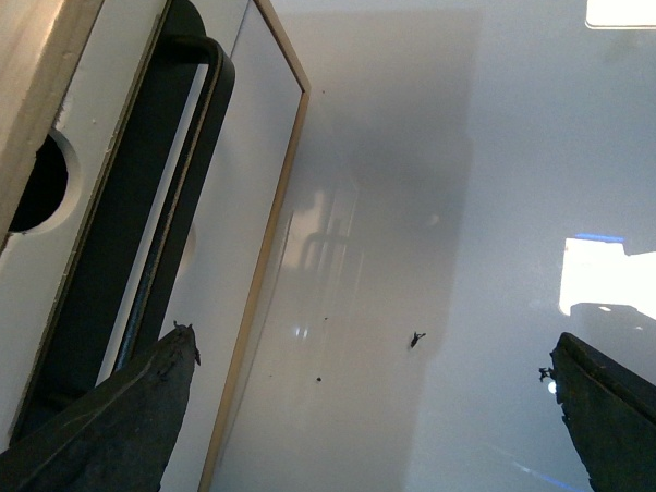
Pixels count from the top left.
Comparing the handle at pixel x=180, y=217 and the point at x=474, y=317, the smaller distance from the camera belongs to the handle at pixel x=180, y=217.
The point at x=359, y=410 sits 30 centimeters from the camera.
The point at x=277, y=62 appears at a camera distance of 31 centimeters.
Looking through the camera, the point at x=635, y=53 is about 32 centimeters away.
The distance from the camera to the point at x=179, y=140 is 20 centimeters.
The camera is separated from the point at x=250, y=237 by 31 centimeters.
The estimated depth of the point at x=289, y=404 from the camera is 31 centimeters.
